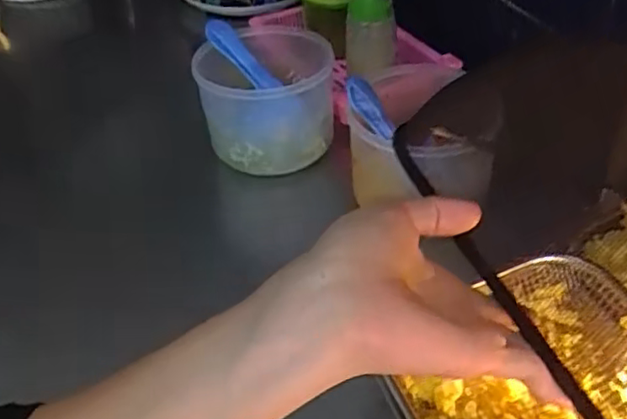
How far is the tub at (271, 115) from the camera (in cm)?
81.4
